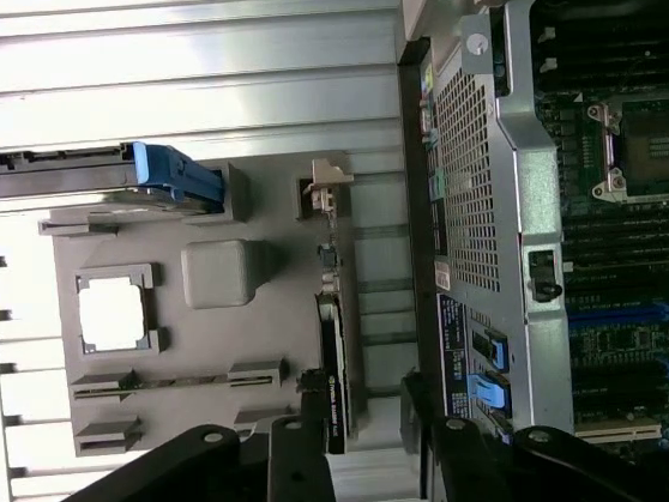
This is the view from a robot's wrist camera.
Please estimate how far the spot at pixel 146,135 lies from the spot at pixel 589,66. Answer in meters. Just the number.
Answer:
0.320
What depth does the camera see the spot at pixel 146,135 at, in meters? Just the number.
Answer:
0.348
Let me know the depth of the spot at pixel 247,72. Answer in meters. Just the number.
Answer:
0.345
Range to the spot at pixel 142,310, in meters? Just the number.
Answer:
0.329
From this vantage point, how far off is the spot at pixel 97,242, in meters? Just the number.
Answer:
0.341
